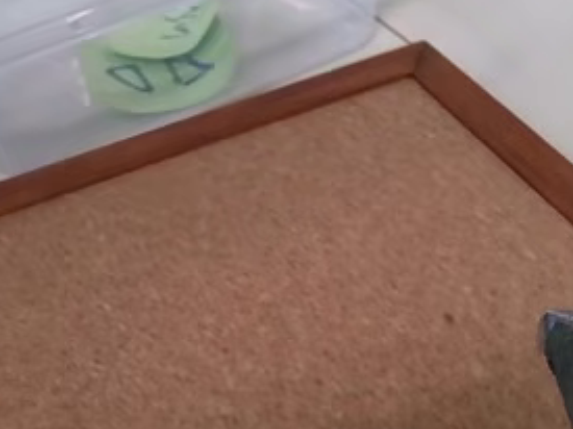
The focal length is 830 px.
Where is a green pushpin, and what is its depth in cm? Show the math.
Location: (136, 86)
Opposite edges: (86, 84), (236, 57)
Size in pixels = sqrt((236 - 86)**2 + (84 - 57)**2) = 152 px
Physical size ~ 6.8 cm
Distance from the camera = focal length * physical size / size in pixels = 830 * 6.8 / 152 = 37.1 cm
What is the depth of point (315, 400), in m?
0.23
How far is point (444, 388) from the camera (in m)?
0.23
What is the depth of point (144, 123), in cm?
34.2
